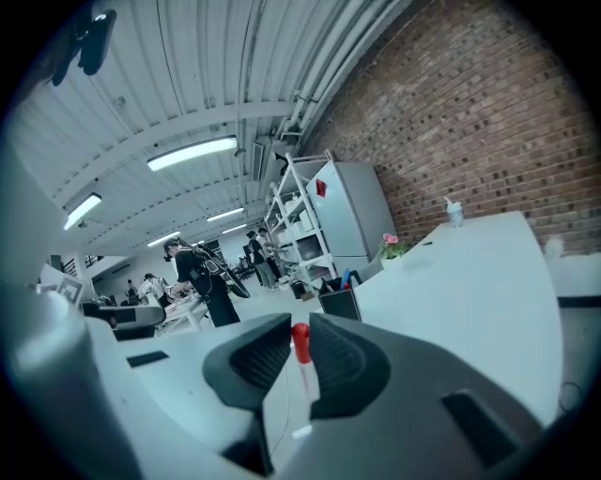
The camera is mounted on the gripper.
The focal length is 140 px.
(1) How far apart are the holder at 338,303 and pixel 219,234 in real space, point to point? Give it in meters. Reply in plain English.
Solution: That's roughly 4.84 meters.
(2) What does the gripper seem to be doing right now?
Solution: Holding a small red-tipped object
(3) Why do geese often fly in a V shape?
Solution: Flying in a V helps each bird save energy by using the lift from the air behind the bird in front.
(4) The holder at 338,303 is how far from the camera? Give it in meters. Reply in plain English.
Solution: Looks like 0.33 meters.
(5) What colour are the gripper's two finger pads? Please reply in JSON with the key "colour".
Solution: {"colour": "black"}
(6) Estimate depth: pixel 403,157. Give it in meters. Reply in plain English.
Solution: Roughly 1.02 meters.
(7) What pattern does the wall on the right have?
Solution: Rows of bricks
(8) Report the depth value at pixel 392,139. Give it in meters. Reply in plain English.
Solution: It's 1.02 meters away.
